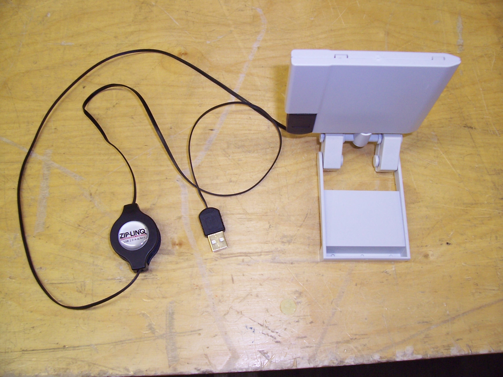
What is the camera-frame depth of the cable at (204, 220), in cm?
39.5
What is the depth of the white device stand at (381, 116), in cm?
33.5
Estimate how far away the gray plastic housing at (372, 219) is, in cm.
33.5
